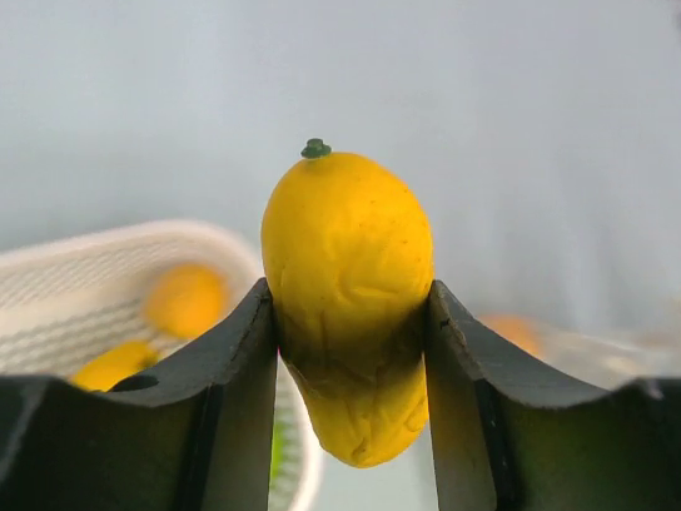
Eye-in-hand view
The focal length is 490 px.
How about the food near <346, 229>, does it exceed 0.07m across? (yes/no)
No
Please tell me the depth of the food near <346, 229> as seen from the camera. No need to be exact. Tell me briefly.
0.11m, roughly.
